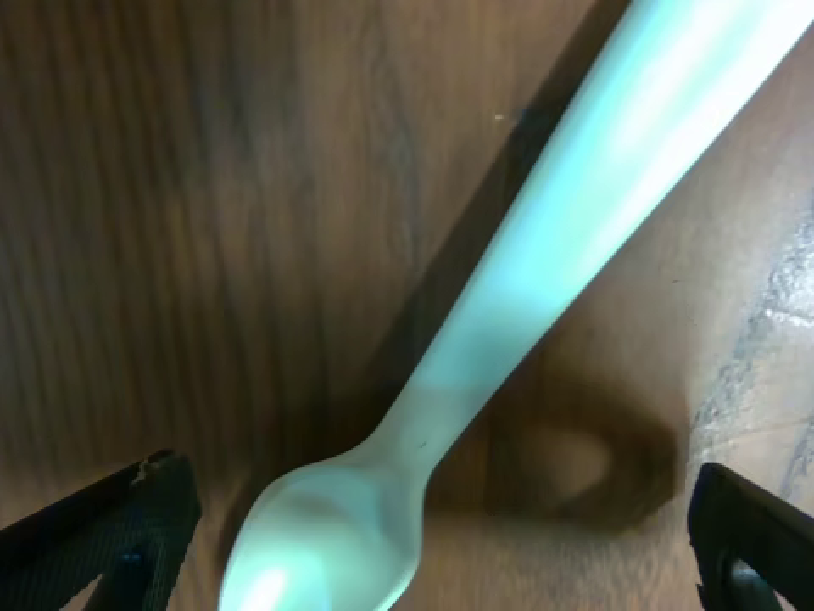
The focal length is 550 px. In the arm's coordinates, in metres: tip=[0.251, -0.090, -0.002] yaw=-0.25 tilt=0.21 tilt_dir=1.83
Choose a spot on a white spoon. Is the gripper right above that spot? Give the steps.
White spoon: pixel (329, 537)
Where the gripper would land: (440, 474)
Offset right in the picture ≈ -0.020 m
Offset up in the picture ≈ -0.011 m
Picture right, in the arm's axes = (cos(yaw), sin(yaw)) = (cos(-0.25), sin(-0.25)) = (0.969, -0.247)
Picture up, in the arm's axes = (-sin(yaw), cos(yaw)) = (0.247, 0.969)
Move = offset right · picture right + offset up · picture up = -0.020 · (0.969, -0.247) + (-0.011) · (0.247, 0.969) = (-0.022, -0.006) m
New position = tip + move = (0.251, -0.090) + (-0.022, -0.006) = (0.229, -0.096) m
Length of the move = √((-0.022)² + (-0.006)²) = 0.023 m
Lined up (within 0.02 m)? 0.023 ≥ 0.02, so no
